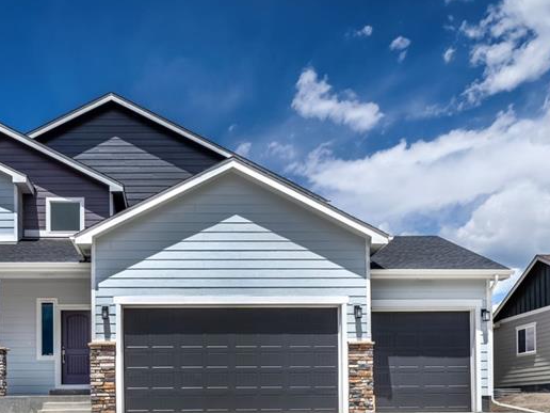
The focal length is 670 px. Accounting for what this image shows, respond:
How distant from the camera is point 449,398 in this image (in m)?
14.9

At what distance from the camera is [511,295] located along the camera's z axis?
25.9 meters

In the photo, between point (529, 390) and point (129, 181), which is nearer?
point (129, 181)

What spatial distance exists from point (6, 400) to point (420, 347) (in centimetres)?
884

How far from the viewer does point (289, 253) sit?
14.0 meters

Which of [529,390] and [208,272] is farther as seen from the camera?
[529,390]

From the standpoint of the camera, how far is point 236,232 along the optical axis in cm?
1382

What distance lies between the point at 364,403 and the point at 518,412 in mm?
3309

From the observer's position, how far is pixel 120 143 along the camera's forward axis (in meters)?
19.0

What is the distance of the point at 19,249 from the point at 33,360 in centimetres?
260

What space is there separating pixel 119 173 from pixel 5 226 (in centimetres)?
406

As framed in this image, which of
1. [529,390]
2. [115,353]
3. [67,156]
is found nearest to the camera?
[115,353]

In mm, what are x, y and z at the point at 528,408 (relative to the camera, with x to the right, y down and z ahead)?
(5599, 4545, 15932)

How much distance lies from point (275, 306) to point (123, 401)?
3.63 meters

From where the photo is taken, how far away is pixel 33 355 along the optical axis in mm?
14681

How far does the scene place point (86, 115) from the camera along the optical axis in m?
18.9

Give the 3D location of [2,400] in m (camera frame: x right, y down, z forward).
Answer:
(-5.55, 3.98, 12.96)

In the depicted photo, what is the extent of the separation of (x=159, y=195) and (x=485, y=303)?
7376 mm

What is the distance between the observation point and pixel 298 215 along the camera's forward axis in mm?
14116

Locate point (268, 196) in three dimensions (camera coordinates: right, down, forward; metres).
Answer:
(-0.17, -0.19, 14.10)

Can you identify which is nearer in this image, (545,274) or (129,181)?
(129,181)

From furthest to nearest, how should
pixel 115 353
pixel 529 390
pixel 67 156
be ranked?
pixel 529 390
pixel 67 156
pixel 115 353

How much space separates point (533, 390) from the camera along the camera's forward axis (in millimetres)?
23111
